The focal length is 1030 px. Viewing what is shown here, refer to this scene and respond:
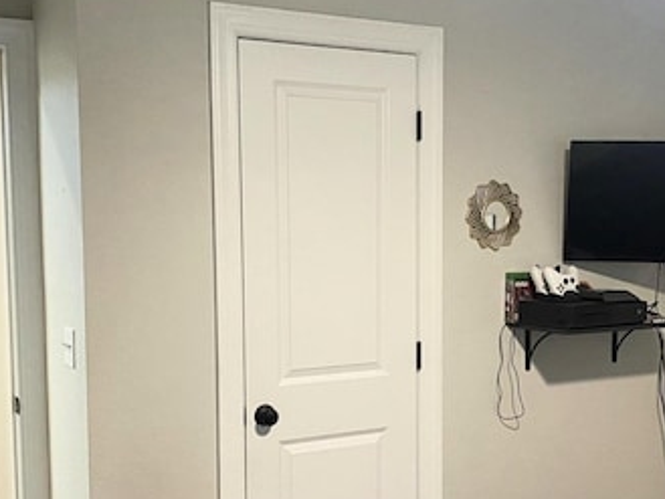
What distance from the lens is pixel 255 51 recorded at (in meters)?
3.07

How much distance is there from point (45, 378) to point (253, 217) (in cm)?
90

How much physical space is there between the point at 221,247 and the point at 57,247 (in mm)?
503

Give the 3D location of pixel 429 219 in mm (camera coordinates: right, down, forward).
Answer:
(318, -98, 3356)

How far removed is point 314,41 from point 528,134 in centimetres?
86

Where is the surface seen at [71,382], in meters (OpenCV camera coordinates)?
(-0.76, 0.39, 3.03)

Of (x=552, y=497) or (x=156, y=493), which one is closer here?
(x=156, y=493)

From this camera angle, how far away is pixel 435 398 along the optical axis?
3403 millimetres

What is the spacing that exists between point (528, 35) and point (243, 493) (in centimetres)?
180

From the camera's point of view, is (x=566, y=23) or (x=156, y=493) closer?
(x=156, y=493)

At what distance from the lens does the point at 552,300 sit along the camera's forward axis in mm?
3413

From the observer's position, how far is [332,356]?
3.22m

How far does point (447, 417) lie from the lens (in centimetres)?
344

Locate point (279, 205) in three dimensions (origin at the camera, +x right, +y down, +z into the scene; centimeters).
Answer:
(-16, -13, 311)

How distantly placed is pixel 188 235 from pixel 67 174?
37 cm

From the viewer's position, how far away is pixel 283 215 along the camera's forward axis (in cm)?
312

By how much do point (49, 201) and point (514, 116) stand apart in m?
1.54

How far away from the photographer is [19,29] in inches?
128

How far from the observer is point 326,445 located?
3232 millimetres

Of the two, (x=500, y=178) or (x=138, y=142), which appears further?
(x=500, y=178)

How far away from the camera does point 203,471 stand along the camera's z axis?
9.94ft
